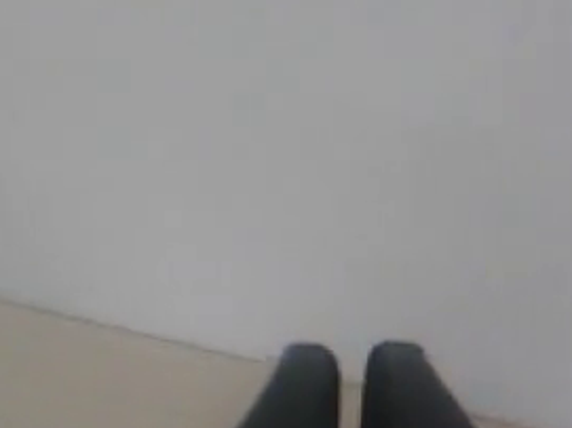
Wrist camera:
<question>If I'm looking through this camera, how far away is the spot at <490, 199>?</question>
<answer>Approx. 0.541 m</answer>
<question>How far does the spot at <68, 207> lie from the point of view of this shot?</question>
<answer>Approx. 0.633 m</answer>
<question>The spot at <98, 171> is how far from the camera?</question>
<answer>Approx. 0.614 m</answer>
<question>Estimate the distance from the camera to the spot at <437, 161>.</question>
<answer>Approx. 0.540 m</answer>
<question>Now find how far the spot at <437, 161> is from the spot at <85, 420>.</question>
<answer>Approx. 0.244 m</answer>
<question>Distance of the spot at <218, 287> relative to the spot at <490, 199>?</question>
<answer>Approx. 0.178 m</answer>
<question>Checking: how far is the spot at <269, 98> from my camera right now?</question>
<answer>Approx. 0.556 m</answer>
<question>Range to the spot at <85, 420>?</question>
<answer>Approx. 0.594 m</answer>
